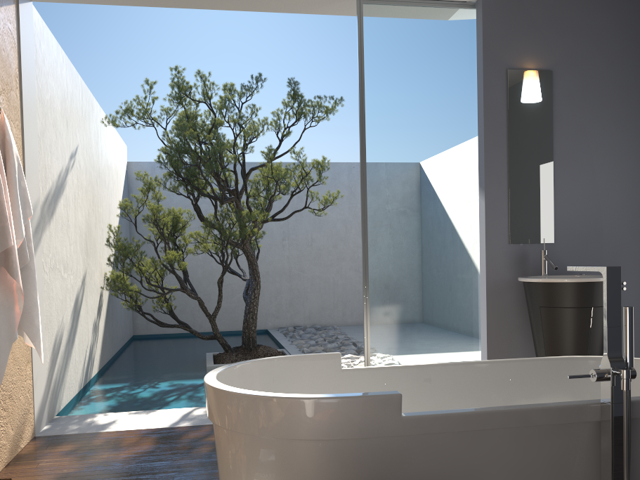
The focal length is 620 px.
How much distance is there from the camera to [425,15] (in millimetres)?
4659

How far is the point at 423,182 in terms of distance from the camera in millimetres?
4614

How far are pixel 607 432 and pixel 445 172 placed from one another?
114 inches

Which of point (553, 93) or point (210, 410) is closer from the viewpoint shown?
point (210, 410)

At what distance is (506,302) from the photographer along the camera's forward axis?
4.58 m

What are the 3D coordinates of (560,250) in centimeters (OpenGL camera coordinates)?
(180, -8, -467)

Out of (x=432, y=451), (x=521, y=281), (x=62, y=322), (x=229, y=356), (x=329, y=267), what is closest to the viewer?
(x=432, y=451)

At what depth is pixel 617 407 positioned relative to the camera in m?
1.97

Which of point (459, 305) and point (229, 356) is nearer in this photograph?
point (459, 305)

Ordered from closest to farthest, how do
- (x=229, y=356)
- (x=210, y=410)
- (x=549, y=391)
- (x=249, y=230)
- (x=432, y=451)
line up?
(x=432, y=451) < (x=210, y=410) < (x=549, y=391) < (x=249, y=230) < (x=229, y=356)

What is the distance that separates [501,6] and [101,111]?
15.9ft

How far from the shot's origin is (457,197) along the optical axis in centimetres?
466

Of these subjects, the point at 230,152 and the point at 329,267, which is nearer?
the point at 230,152

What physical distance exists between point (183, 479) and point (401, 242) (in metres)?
2.28

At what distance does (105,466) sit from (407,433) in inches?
86.5

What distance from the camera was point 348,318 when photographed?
1047 cm

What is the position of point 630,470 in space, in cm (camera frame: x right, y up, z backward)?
(106, -78, -208)

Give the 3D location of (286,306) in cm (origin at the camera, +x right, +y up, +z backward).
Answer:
(-55, -111, -1028)

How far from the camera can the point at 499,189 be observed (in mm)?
4598

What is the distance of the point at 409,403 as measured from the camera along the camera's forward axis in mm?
2781

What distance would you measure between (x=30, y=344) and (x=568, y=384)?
9.98ft

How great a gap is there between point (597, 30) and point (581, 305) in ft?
7.15

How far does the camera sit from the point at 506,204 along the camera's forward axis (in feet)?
15.1
